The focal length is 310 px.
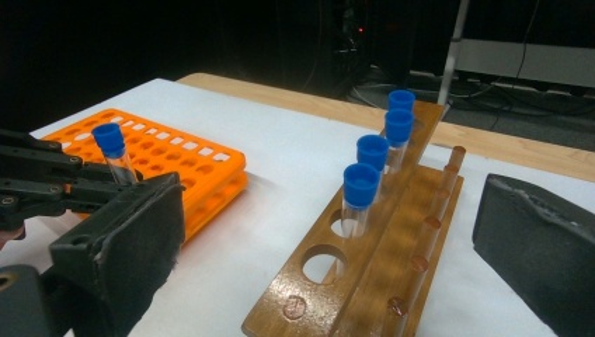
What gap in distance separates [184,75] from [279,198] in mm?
1392

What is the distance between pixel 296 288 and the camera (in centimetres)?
14.0

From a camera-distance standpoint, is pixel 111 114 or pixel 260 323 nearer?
pixel 260 323

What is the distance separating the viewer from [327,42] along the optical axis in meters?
1.52

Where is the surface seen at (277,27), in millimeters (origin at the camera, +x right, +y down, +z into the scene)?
(-97, -685, 1483)

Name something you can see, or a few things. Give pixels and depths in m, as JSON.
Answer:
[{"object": "wooden rack", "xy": [379, 267], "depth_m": 0.225}]

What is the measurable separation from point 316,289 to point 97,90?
4.114ft

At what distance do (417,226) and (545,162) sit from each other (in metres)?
0.23

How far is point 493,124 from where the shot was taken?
1534 mm

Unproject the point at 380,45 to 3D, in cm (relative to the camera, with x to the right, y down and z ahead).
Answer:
(52.6, -76.6, 190.4)

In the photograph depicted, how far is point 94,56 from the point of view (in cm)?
106.3

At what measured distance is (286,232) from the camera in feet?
0.91

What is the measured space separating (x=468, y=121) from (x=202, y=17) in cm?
143.0

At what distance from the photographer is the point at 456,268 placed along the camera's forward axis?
234 mm

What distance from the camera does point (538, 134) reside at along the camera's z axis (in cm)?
143.8

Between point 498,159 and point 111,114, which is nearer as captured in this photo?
point 498,159

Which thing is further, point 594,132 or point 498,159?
point 594,132

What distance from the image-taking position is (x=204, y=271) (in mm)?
250
